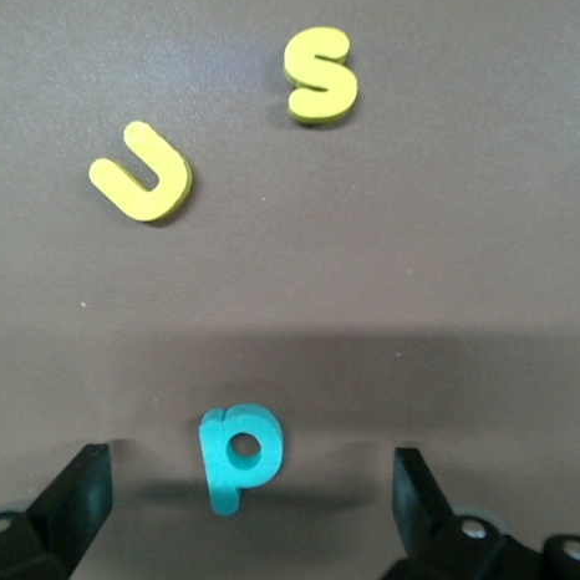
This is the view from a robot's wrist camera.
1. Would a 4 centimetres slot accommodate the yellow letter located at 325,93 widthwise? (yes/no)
Yes.
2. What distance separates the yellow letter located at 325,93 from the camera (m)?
0.135
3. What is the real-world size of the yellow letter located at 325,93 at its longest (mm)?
26
